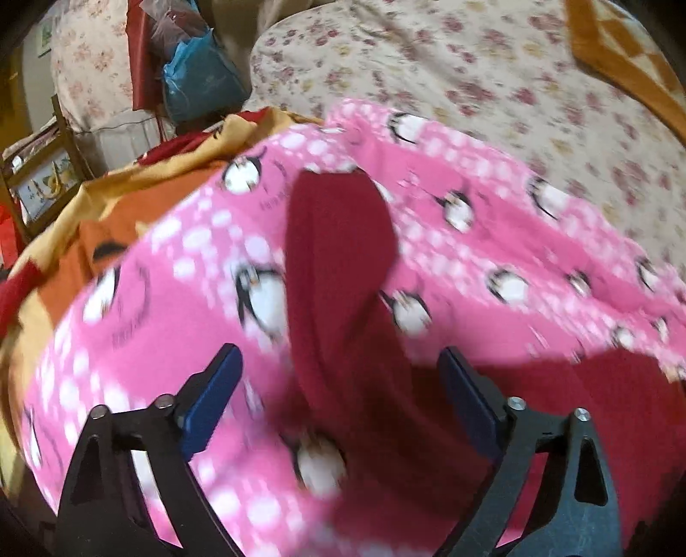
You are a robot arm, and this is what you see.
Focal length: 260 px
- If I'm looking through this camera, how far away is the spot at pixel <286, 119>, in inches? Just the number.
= 11.8
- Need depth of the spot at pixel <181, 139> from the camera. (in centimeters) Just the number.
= 25.0
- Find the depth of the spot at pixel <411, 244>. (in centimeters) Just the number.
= 24.3
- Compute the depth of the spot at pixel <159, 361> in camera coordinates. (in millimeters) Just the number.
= 115
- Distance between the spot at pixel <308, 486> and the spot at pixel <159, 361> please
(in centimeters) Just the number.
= 11.0
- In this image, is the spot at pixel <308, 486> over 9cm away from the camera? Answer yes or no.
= yes
